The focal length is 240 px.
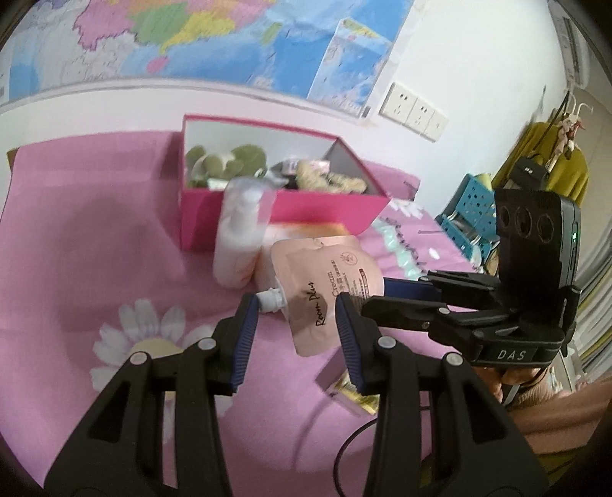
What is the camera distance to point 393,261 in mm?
380

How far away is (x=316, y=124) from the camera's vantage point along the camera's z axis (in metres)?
0.432

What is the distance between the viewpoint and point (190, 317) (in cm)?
20.5

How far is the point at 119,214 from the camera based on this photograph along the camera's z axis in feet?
0.828

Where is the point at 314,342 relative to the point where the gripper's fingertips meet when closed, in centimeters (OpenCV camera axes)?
(1.0, 2.6, 0.2)

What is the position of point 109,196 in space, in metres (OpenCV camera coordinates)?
(-0.279, -0.066, 0.265)

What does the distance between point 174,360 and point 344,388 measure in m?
0.173

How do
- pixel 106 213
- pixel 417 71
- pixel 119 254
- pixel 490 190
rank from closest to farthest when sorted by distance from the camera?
1. pixel 119 254
2. pixel 106 213
3. pixel 417 71
4. pixel 490 190

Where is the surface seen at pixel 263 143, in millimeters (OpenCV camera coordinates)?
(-56, -163, 370)

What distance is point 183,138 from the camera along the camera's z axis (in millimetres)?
247

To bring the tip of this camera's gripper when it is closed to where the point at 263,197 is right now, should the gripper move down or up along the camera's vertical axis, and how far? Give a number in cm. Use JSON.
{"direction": "up", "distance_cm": 7.1}

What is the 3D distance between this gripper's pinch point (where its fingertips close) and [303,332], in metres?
0.019

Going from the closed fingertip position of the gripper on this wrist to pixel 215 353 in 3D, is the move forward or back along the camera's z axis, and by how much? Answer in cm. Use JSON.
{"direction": "back", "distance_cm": 5.7}

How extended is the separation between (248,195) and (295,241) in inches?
2.51

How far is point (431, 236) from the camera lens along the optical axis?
50.0 cm

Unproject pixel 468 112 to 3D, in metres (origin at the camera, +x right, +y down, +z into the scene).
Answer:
(0.534, -0.402, 0.506)

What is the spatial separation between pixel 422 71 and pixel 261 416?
2.191 feet

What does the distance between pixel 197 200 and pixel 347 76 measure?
14.70 inches

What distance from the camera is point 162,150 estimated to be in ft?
1.074

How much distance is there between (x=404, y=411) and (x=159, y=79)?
1.460 ft

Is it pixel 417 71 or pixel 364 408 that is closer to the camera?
pixel 364 408

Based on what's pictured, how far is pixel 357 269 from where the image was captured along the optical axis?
145mm

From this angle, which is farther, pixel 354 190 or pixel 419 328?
pixel 354 190

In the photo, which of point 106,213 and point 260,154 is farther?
point 260,154

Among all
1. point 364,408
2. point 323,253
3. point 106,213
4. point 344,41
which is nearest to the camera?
point 323,253

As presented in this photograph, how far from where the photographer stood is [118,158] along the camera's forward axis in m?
0.291

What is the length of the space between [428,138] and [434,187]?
242 mm
